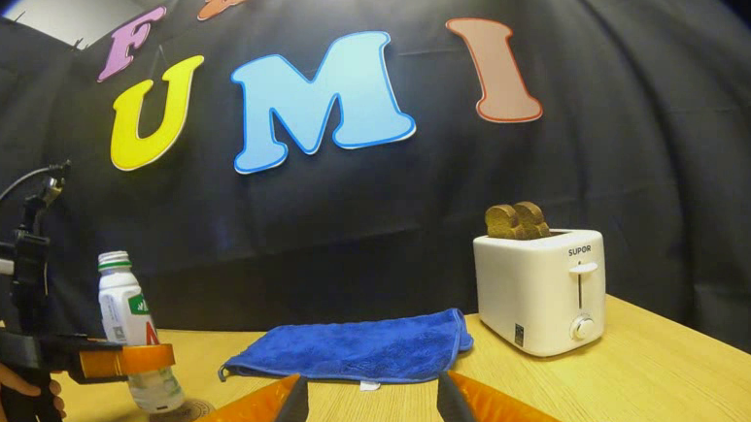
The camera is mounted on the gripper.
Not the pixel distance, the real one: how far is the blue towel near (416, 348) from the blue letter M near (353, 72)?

~23.6 inches.

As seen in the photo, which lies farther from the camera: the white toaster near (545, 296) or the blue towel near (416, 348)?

The blue towel.

